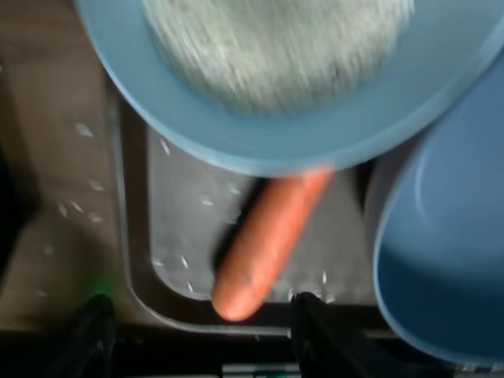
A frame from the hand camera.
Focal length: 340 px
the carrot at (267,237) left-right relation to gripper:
Right.
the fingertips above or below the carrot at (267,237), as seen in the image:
Below.
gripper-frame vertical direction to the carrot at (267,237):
Down.
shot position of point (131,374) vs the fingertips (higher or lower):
Lower.
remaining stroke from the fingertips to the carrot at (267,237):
7.0 centimeters.
